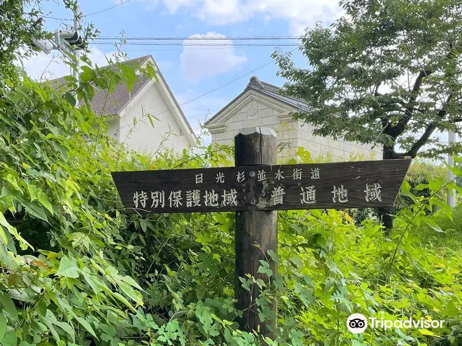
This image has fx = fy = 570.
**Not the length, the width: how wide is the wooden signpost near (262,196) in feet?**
3.3

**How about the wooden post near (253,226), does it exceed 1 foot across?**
No

